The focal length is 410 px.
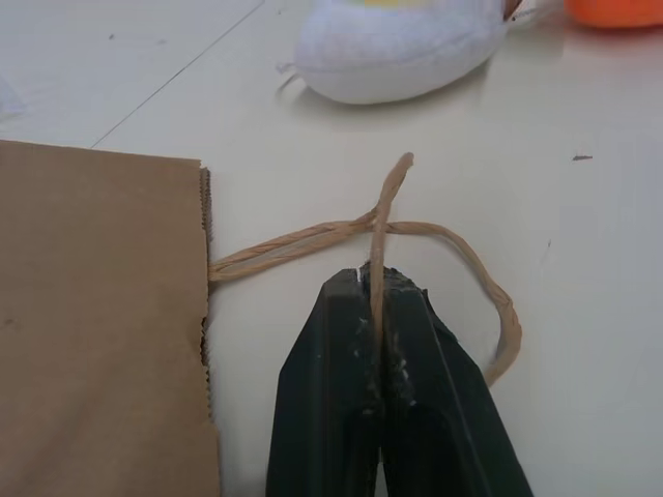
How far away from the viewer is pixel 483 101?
0.20 meters

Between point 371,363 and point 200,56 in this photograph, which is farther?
point 200,56

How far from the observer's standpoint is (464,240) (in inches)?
5.67

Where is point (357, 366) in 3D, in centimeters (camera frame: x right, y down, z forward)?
(0.4, 1.8, 6.2)

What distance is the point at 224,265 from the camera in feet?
0.48

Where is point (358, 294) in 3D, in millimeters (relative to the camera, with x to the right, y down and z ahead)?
(5, 8, 77)

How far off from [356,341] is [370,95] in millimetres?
150

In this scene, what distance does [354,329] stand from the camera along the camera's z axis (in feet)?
0.22

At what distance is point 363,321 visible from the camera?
0.229 ft

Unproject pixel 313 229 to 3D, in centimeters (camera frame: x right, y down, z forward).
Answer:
(-0.8, -0.7, 14.9)

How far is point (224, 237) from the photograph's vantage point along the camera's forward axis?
0.16 m

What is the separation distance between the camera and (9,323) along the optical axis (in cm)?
11.4

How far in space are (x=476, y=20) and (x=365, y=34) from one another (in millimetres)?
47

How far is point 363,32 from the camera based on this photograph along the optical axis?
174mm

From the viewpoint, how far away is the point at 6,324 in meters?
0.11

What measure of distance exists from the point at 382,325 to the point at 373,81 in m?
0.14

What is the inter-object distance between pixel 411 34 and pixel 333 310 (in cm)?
14.3

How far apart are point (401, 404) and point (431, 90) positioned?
167 millimetres

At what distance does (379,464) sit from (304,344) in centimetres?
2.2
